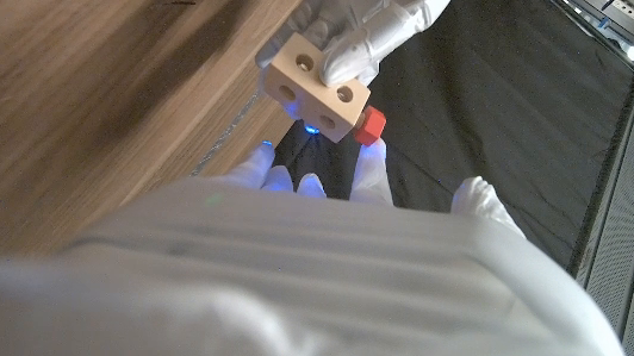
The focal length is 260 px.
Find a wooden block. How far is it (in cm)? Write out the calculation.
Position in the image: (327, 105)
Edges: (274, 57), (355, 122)
Size in pixels = √((355 - 274)² + (122 - 57)²) = 104 px
True size ≈ 6.3 cm
Distance from the camera = focal length × true size / size in pixels = 260 × 6.3 / 104 = 15.8 cm
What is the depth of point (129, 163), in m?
0.241
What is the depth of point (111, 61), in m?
0.175
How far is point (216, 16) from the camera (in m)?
0.234
